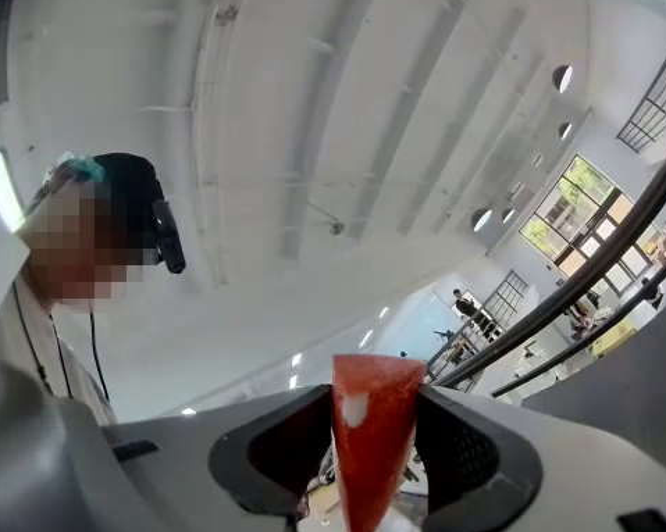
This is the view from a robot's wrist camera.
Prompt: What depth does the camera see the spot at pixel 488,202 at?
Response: About 5.48 m.

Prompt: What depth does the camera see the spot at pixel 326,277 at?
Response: About 3.63 m.

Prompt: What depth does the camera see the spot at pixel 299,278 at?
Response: About 3.45 m.

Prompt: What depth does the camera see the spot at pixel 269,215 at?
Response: About 2.84 m.

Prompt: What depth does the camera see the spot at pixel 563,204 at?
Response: About 4.24 m.

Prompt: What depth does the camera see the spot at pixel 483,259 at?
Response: About 6.15 m.

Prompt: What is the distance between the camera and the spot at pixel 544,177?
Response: About 4.04 m.

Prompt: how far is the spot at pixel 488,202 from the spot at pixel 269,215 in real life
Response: About 6.44 m.

